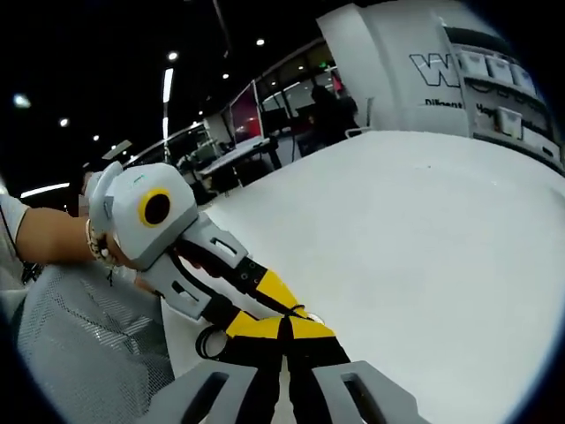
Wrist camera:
camera to the spot at pixel <333, 199> distance pls
A rough figure will do.
Around 14 in.
What depth would a depth sensor at the camera report for the spot at pixel <387, 85>? A rough figure will do.
Around 57 in.
What's the spatial distance between the spot at pixel <333, 199> and the spot at pixel <297, 73>? A rough figure will do.
Around 143 in.
does the spot at pixel <297, 73> exceed 200 in in distance from the camera
Answer yes or no.
No.
